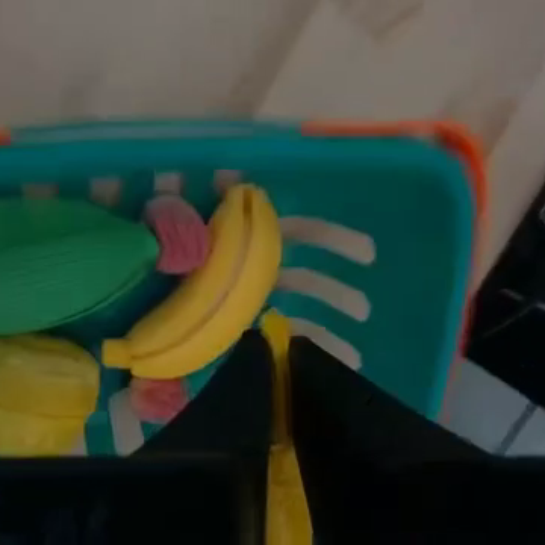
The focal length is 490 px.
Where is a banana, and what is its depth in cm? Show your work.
Position in the image: (189, 330)
Edges: (141, 376), (275, 214)
Apparent size = √((275 − 141)² + (376 − 214)²) = 210 px
Actual size ≈ 9.0 cm
Depth = focal length × actual size ÷ apparent size = 490 × 9.0 ÷ 210 = 21.0 cm
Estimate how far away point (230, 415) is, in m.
0.068
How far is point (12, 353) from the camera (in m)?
0.181
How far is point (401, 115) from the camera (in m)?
0.252
